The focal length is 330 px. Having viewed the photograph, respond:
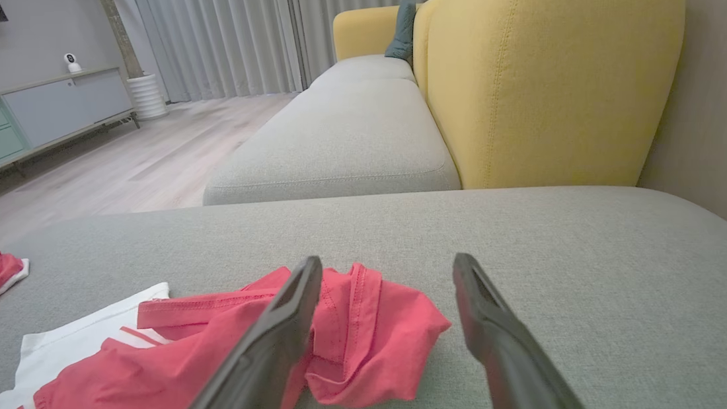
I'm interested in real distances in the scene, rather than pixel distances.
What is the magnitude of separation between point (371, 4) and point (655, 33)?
344.8cm

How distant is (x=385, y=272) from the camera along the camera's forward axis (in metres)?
0.32

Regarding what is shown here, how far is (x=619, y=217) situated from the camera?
37.4 centimetres

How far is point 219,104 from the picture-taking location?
3.62 meters

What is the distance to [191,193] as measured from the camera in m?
1.55

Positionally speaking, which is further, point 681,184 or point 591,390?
point 681,184

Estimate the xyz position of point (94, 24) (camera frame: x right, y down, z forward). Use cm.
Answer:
(-228.2, -152.2, 293.2)

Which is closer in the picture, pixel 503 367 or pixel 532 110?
pixel 503 367

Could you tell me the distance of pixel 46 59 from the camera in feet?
8.19

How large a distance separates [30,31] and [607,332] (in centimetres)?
358.1

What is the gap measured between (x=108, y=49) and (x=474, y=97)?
12.100ft

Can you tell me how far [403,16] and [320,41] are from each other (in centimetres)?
160.0

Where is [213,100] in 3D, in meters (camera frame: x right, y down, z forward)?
(-1.685, -1.168, 3.885)

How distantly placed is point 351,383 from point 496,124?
502 mm

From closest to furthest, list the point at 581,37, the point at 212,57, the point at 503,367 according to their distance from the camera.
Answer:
the point at 503,367
the point at 581,37
the point at 212,57

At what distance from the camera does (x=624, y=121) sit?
514mm

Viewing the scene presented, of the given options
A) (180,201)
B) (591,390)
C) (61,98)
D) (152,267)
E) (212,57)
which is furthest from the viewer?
(212,57)

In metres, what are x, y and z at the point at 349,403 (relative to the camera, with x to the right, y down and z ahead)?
(-0.009, 0.123, 0.190)

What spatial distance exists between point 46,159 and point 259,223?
2.92 m

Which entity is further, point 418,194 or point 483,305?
point 418,194

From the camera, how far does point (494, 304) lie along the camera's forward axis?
0.08 m

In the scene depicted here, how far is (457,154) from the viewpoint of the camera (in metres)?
0.74

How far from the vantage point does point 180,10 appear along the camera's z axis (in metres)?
3.55
